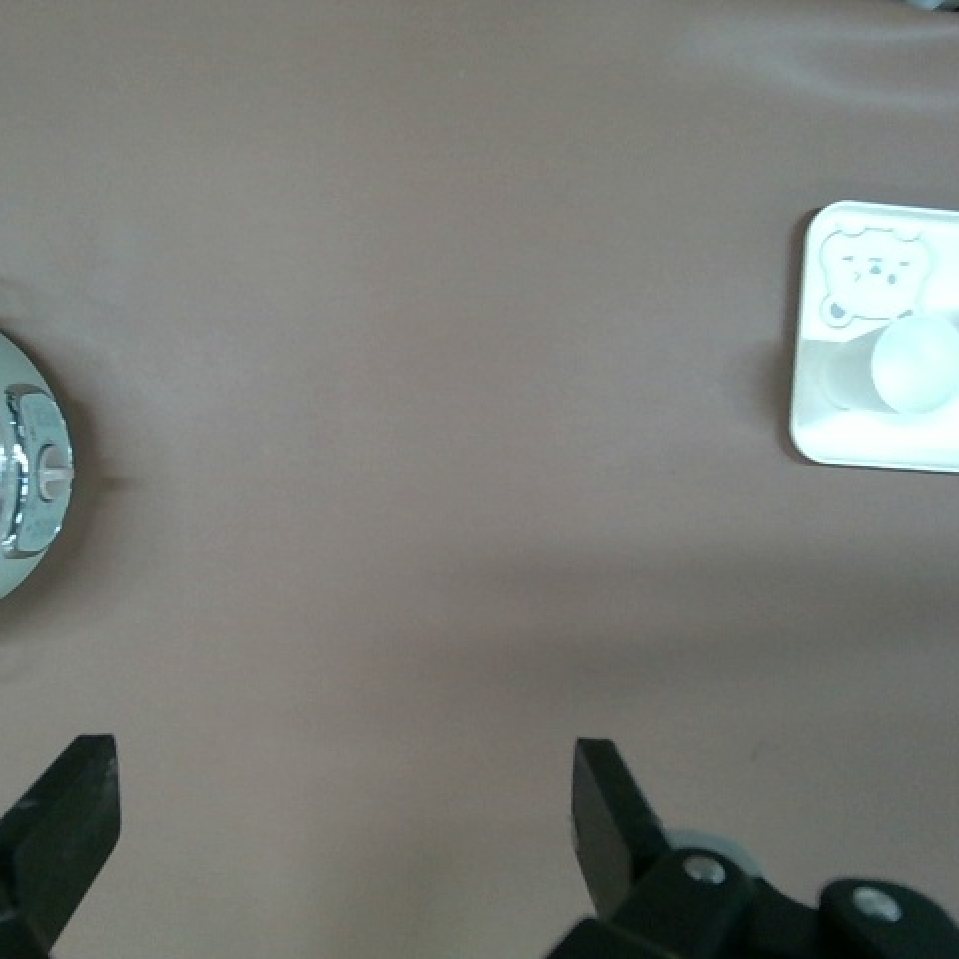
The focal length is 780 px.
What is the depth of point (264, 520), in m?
0.637
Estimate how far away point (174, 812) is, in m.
0.643
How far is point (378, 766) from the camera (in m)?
0.653
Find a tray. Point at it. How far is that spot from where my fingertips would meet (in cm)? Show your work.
Where the fingertips would meet: at (345, 780), depth ≈ 16.4 cm
Tray: at (908, 436), depth ≈ 66.7 cm
Ahead = object depth - fingertip depth = 66.7 - 16.4 = 50.3 cm
Right of the fingertips ≈ 45.7 cm
Down from the fingertips ≈ -10.7 cm
Distance = √(ahead² + right² + down²) = √(50.3² + 45.7² + (-10.7)²) = 68.8 cm
